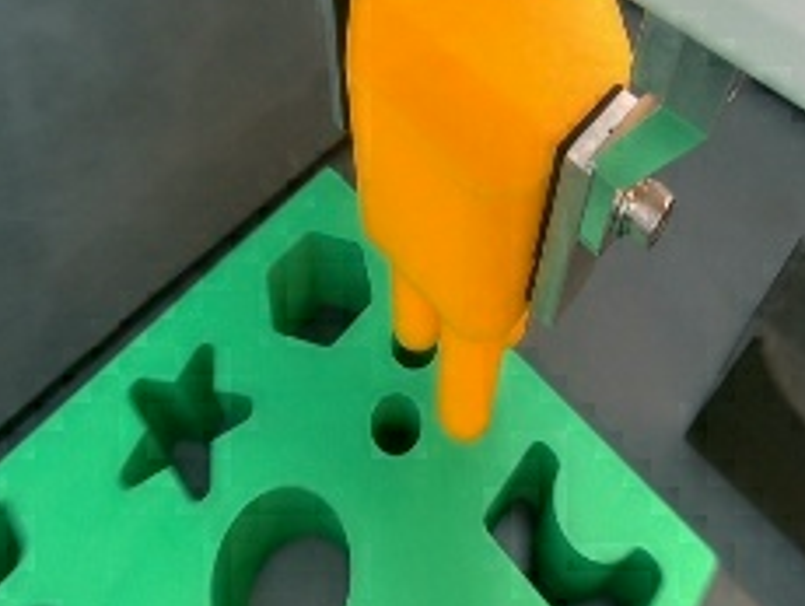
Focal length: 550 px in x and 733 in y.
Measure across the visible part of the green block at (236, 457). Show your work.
True size: about 24.8 cm
Opposite edges: (12, 457), (614, 457)
Apparent size = 614 - 12 = 602 px
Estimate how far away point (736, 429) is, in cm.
25.2
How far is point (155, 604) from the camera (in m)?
0.20
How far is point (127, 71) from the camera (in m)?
0.29
